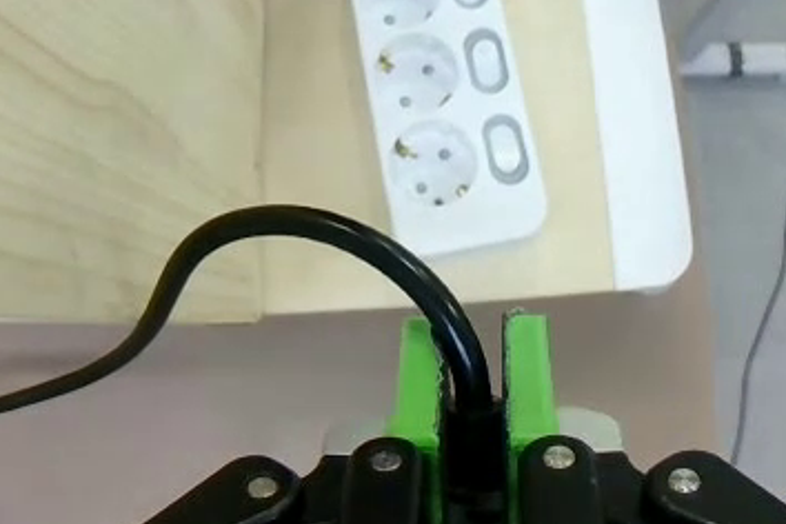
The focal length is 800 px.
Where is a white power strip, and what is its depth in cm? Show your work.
Location: (465, 187)
Opposite edges: (366, 85), (512, 55)
Size in pixels = √((512 - 366)² + (85 - 55)²) = 149 px
True size ≈ 6.7 cm
Distance = focal length × true size / size in pixels = 800 × 6.7 / 149 = 36.0 cm
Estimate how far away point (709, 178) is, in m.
1.38
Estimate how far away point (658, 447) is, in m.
0.41
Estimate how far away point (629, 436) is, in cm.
41.1
